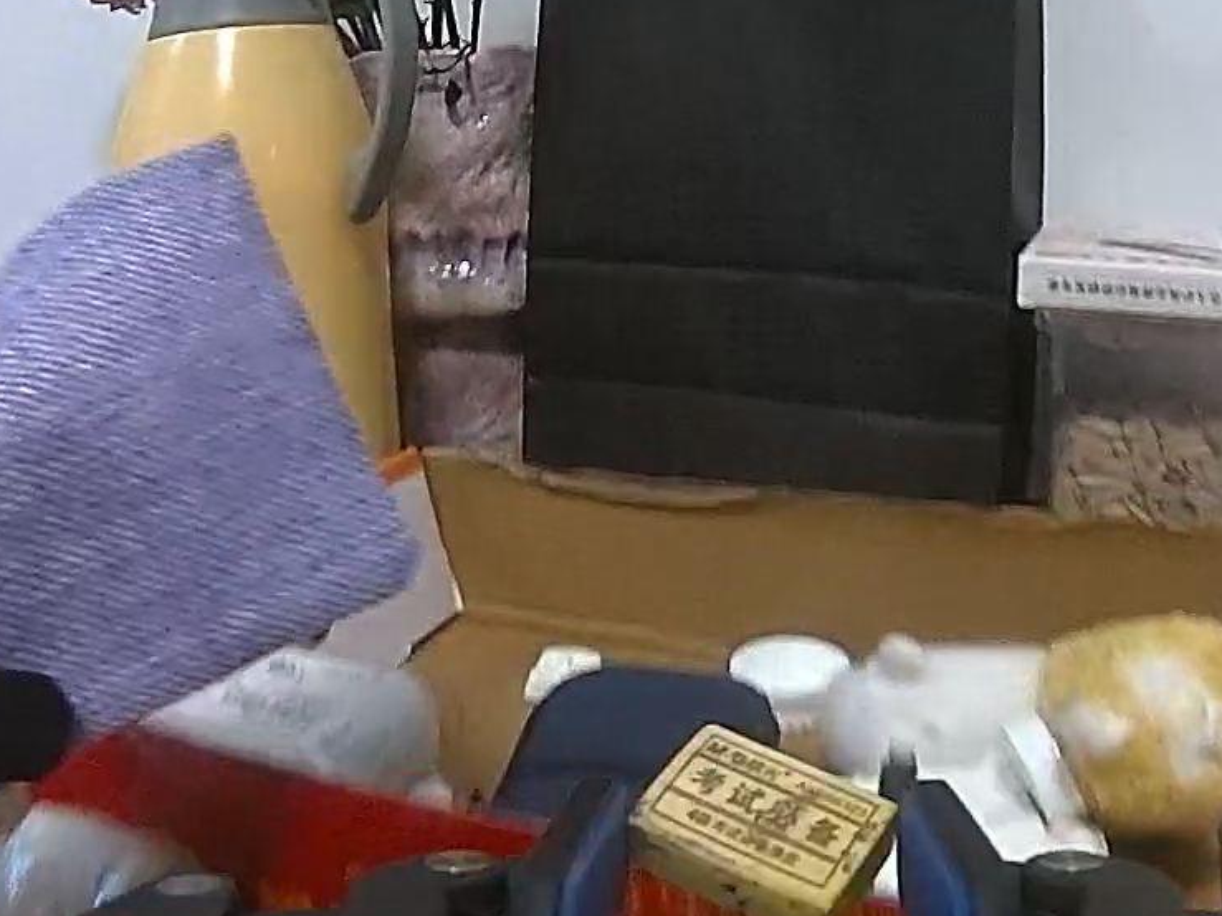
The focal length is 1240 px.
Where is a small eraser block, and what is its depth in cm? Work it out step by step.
Position in the image: (749, 829)
Edge pixels: (654, 784), (871, 883)
Size in pixels = √((871 - 654)² + (883 - 784)²) = 239 px
Physical size ≈ 2.9 cm
Distance from the camera = focal length × physical size / size in pixels = 1240 × 2.9 / 239 = 15.0 cm
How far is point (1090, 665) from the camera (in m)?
0.30
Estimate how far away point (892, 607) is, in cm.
44.0
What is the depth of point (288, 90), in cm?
49.8
